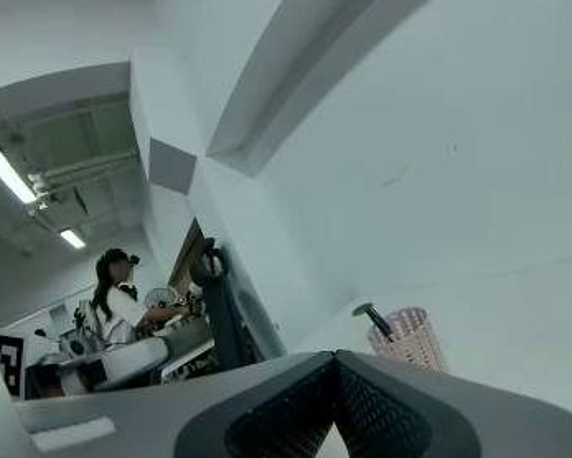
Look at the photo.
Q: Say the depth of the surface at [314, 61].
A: The depth is 24.5 in.
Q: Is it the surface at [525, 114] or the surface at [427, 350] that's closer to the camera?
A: The surface at [427, 350].
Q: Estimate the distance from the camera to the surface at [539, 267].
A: It's about 12.5 in away.
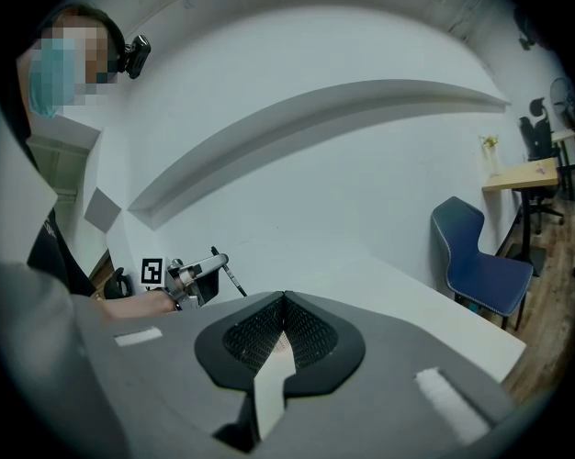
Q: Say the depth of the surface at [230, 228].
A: The depth is 25.2 in.
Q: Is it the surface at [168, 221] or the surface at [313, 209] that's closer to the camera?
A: The surface at [313, 209].
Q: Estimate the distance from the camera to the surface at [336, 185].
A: It's about 22.5 in away.
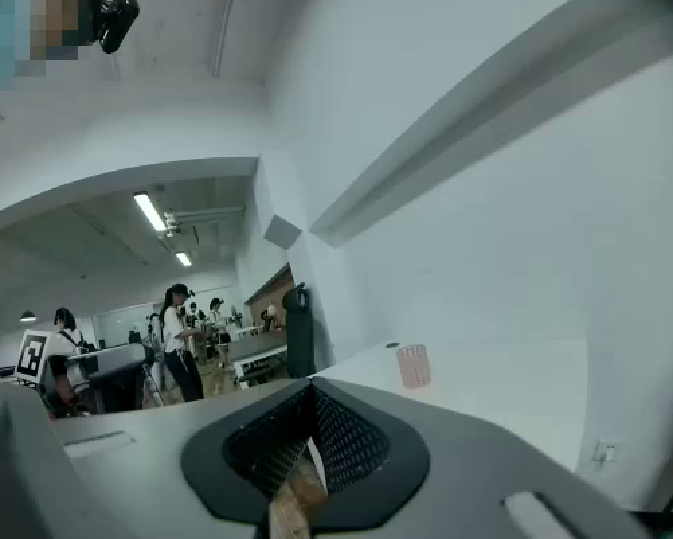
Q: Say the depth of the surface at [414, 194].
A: The depth is 30.6 in.
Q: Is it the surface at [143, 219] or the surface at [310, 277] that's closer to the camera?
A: The surface at [310, 277].
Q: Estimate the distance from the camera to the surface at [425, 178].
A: It's about 28.4 in away.
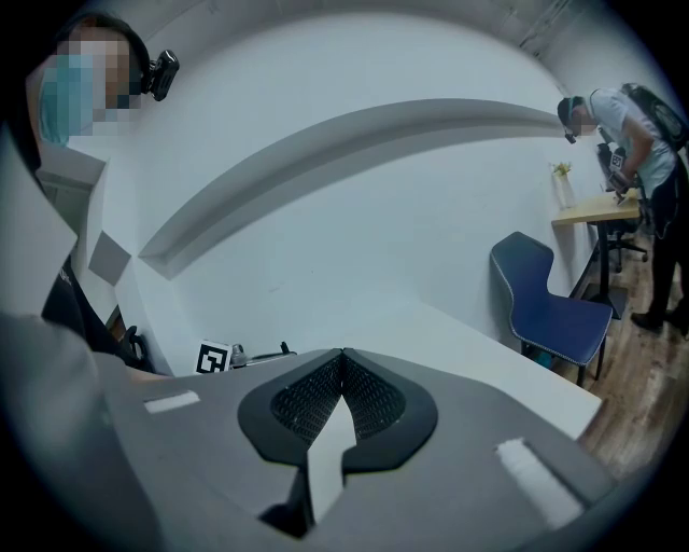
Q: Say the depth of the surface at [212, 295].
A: The depth is 24.8 in.
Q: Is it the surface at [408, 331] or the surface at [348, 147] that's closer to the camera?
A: The surface at [408, 331].
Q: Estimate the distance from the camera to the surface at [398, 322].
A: It's about 21.2 in away.
